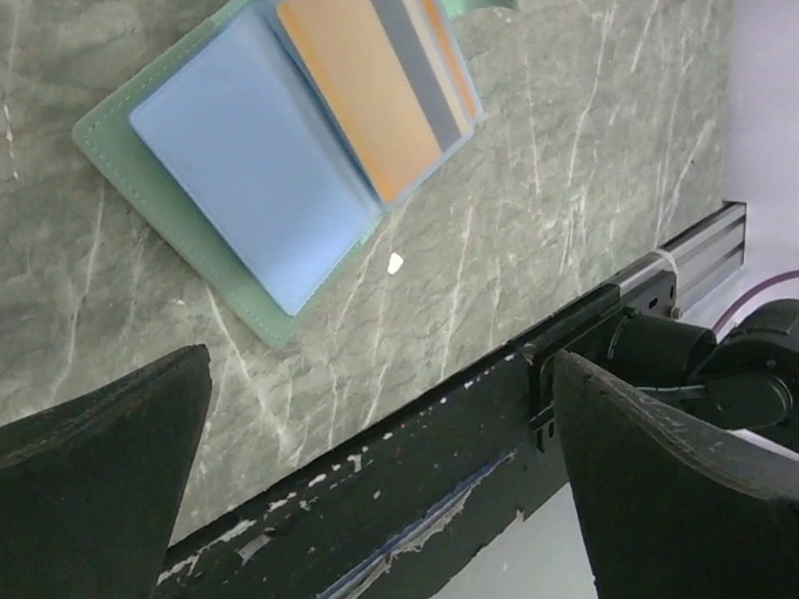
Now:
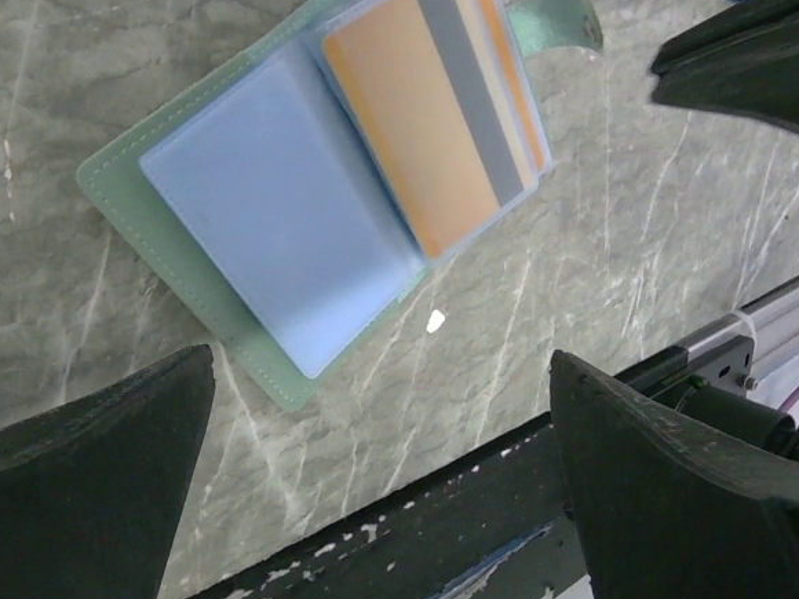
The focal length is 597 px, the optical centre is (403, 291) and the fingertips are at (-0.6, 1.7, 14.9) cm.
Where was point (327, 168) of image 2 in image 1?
[290, 123]
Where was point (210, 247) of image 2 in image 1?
[196, 195]
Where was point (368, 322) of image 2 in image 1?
[336, 265]
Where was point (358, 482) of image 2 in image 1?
[341, 415]
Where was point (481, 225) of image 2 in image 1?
[427, 171]
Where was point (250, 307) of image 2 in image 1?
[235, 252]
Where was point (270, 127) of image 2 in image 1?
[238, 86]
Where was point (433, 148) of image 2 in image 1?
[380, 102]
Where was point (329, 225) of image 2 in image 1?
[296, 175]
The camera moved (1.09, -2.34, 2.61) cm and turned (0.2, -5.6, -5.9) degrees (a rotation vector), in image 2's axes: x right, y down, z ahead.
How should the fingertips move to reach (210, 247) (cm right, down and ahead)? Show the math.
In image 1: (196, 195)
Lens distortion: small
Corrected for the turn = (196, 195) rotated by (-0.2, 5.6, 5.9) degrees = (270, 183)
Disparity in y = 183 - 247 = -64 px
Pixels from centre = 183 - 291 = -108 px
Depth = (focal length * move down - pixels from centre * move ahead) / disparity = (597 * (-2.34) - (-108) * 2.61) / (-64) = (-1396.98 - (-281.88)) / (-64) = -1115.1 / (-64) = 17.4 cm
Right of the camera = (x - centre x) * depth / focal length = (210 - 403) * 17.4 / 597 = -5.6 cm
Down from the camera = (y - centre y) * depth / focal length = (247 - 291) * 17.4 / 597 = -1.3 cm
From the fingertips = (right, down, depth) - fingertips = (-5.6, -1.3, 17.4) - (-0.6, 1.7, 14.9) = (-5.0, -3.0, 2.5) cm
Is that point where the fingertips would close? no
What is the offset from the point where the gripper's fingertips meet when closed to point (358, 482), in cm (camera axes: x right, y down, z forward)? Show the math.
In image 1: (341, 415)
Lens distortion: small
Corrected for the turn = (341, 415) rotated by (-0.2, 5.6, 5.9) degrees = (387, 412)
Disparity in y = 412 - 482 = -70 px
Pixels from centre = 412 - 291 = 121 px
Depth = (focal length * move down - pixels from centre * move ahead) / disparity = (597 * (-2.34) - 121 * 2.61) / (-70) = (-1396.98 - 315.81) / (-70) = -1712.79 / (-70) = 24.5 cm
Right of the camera = (x - centre x) * depth / focal length = (358 - 403) * 24.5 / 597 = -1.8 cm
Down from the camera = (y - centre y) * depth / focal length = (482 - 291) * 24.5 / 597 = 7.8 cm
From the fingertips = (right, down, depth) - fingertips = (-1.8, 7.8, 24.5) - (-0.6, 1.7, 14.9) = (-1.2, 6.1, 9.6) cm
Is that point where the fingertips would close? no
